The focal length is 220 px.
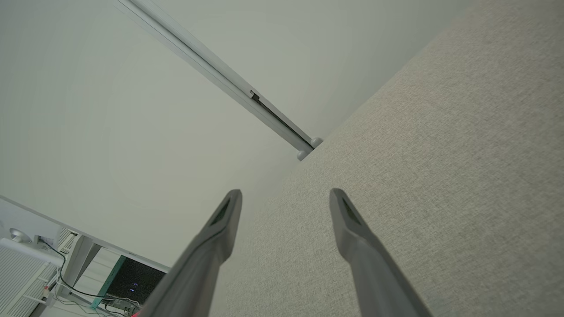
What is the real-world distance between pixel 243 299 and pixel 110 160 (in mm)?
815

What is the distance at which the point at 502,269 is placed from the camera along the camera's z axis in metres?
0.127

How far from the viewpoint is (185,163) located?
834 mm

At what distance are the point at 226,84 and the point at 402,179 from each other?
2.023 ft

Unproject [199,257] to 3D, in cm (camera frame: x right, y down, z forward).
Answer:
(-2.7, 2.7, 7.0)

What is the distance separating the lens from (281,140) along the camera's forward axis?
793mm

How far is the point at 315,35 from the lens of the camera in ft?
2.000

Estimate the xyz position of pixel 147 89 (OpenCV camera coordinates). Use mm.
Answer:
(-426, -274, 679)

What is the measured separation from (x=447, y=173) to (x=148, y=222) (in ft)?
3.745

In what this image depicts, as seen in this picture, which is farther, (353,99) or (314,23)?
(353,99)

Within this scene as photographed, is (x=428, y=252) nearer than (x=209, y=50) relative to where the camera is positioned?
Yes

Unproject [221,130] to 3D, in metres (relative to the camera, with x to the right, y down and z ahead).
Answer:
(-0.211, -0.157, 0.763)

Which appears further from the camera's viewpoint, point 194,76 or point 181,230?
point 181,230

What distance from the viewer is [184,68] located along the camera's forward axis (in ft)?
2.131

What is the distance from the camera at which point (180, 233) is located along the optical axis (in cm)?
104.8

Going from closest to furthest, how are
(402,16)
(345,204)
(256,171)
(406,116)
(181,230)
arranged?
(345,204) < (406,116) < (402,16) < (256,171) < (181,230)

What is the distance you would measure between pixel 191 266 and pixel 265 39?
2.257 ft

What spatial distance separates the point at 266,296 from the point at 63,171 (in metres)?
1.035

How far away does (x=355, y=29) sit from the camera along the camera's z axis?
1.971ft

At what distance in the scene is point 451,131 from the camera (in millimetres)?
209

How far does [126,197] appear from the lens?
0.918m

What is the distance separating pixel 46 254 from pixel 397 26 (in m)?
1.832

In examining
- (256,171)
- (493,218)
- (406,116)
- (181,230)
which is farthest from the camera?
(181,230)
